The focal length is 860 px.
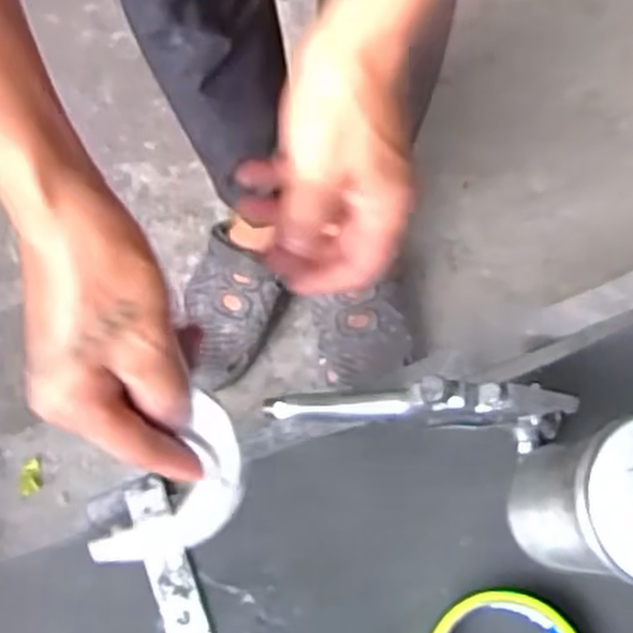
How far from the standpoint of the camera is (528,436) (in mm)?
535

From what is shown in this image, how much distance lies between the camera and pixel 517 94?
3.773 feet

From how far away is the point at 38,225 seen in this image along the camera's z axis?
0.351 m

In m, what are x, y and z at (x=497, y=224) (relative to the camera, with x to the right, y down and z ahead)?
(0.213, -0.108, 1.023)

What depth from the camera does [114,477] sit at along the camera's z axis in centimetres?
91.0

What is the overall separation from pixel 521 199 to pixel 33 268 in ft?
2.575

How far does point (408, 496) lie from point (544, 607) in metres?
0.101

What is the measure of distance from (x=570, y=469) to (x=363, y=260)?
14.7 cm

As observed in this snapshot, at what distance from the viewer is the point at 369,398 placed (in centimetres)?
51.3

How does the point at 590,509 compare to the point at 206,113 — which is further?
the point at 206,113

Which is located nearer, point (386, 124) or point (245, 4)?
point (386, 124)

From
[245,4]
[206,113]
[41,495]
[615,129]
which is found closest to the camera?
[245,4]

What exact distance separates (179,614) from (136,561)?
42 millimetres

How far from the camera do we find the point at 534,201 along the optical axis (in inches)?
41.18

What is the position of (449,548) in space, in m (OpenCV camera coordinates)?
(0.080, 0.141, 0.522)

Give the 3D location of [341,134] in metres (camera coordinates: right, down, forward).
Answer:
(0.012, -0.086, 0.407)

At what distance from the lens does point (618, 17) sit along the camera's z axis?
120.4 cm

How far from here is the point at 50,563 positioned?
0.536 metres

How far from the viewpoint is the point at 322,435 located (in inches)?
21.70

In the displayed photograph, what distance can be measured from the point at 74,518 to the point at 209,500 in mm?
498

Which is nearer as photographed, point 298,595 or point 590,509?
point 590,509

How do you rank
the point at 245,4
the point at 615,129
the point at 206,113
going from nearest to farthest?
the point at 245,4 < the point at 206,113 < the point at 615,129

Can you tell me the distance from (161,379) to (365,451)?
20.1 centimetres
